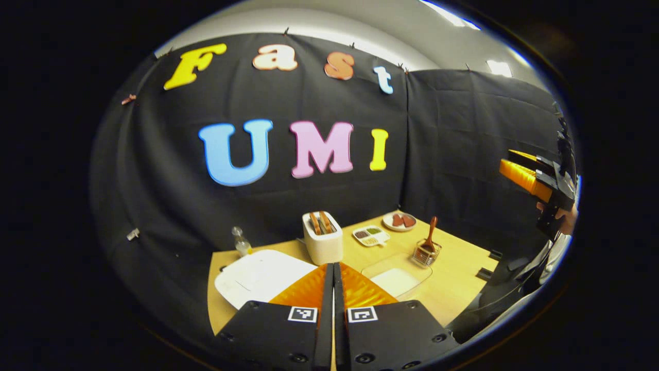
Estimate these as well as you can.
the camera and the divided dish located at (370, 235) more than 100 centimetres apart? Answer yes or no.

no

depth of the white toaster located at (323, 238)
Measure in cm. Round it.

54

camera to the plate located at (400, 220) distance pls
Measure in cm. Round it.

88

